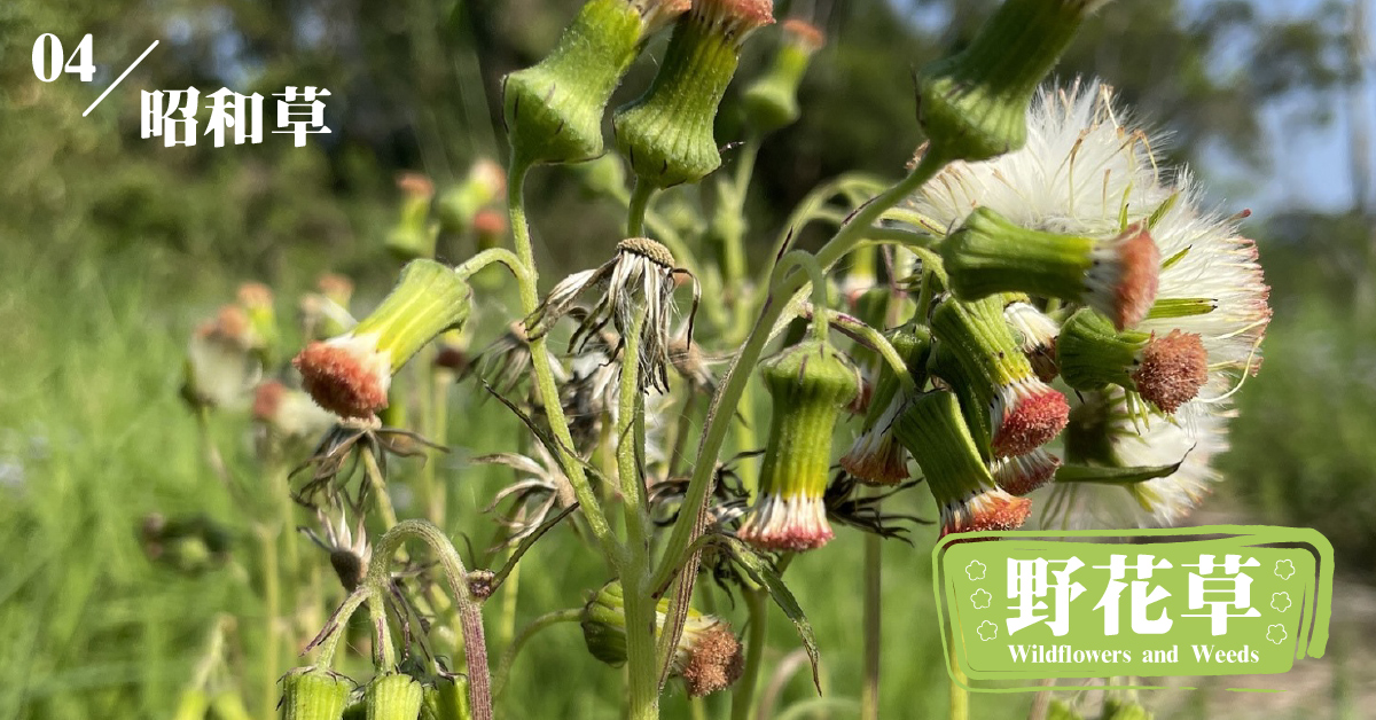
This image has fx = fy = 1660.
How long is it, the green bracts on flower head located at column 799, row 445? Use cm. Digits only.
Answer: 1.4
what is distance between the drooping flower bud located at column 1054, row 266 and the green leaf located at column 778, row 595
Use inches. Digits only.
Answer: 1.1
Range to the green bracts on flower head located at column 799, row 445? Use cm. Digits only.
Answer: 10.9
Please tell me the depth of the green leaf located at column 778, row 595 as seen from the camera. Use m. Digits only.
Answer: 0.110
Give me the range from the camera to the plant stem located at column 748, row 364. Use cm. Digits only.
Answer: 10.7
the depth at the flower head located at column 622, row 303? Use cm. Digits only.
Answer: 11.4
